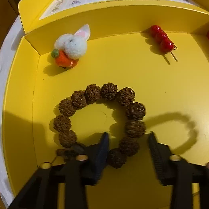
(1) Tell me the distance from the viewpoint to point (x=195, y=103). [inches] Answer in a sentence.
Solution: From the viewpoint of this photo, point (x=195, y=103) is 4.8in away.
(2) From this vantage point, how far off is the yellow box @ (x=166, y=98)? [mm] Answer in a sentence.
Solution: The depth of the yellow box @ (x=166, y=98) is 130mm.
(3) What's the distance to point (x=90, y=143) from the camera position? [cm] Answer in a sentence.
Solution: Seen from the camera, point (x=90, y=143) lies at a depth of 13.1cm.
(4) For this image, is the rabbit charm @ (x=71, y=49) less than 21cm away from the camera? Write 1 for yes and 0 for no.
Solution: 1
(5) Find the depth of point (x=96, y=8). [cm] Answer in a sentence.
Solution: In camera coordinates, point (x=96, y=8) has a depth of 12.7cm.
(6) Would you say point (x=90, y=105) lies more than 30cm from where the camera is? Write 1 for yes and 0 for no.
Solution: 0
